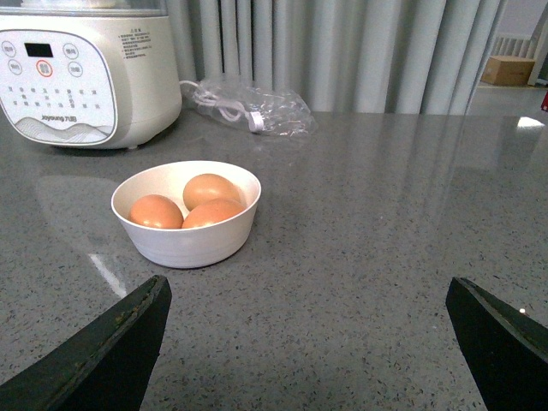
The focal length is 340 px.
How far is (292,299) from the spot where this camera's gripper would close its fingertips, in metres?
0.146

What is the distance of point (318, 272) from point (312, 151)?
25.8 centimetres

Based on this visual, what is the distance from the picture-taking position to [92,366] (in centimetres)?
6.4

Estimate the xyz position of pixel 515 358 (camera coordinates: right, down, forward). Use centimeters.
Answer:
(5.4, 3.3, 7.6)

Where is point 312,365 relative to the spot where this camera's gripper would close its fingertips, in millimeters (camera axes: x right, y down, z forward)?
(14, 67, 96)

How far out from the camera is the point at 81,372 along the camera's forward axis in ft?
0.204

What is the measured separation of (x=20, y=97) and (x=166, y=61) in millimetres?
184

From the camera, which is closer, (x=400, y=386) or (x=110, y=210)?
(x=400, y=386)

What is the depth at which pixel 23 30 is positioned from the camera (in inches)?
14.45

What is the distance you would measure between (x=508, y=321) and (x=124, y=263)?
0.259 metres

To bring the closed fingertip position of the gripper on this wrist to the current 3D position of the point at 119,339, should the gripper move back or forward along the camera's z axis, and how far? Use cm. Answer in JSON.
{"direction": "back", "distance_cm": 2.8}

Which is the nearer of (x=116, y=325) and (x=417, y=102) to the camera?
(x=116, y=325)

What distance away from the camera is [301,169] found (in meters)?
0.433

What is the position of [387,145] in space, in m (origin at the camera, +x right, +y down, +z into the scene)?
(0.172, -0.098, 0.518)

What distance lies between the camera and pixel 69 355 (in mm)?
66

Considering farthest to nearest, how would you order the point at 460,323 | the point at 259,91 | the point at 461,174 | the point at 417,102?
1. the point at 417,102
2. the point at 259,91
3. the point at 461,174
4. the point at 460,323

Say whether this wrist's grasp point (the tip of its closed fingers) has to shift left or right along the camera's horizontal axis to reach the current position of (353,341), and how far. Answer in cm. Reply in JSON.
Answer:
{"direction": "right", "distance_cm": 4.1}

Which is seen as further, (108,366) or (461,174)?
(461,174)

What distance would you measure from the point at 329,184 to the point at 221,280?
0.195 metres

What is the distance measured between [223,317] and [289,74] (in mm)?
542

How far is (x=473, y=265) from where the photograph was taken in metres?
0.275

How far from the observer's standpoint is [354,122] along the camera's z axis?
2.010 ft

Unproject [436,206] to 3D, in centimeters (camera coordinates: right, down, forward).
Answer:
(17.0, -0.3, 35.7)

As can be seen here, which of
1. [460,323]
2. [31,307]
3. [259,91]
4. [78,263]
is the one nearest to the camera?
[460,323]

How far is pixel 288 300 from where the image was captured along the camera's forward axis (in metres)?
0.239

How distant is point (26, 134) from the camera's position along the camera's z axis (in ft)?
1.408

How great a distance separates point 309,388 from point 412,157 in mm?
379
